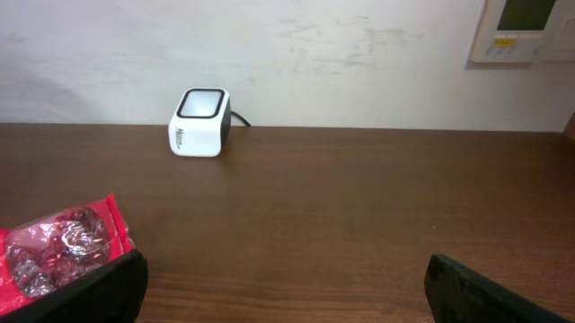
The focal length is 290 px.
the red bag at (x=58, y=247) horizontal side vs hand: left
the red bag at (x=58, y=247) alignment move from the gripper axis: 208 mm to the left; 110 mm down
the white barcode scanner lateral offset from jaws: 146 mm to the left
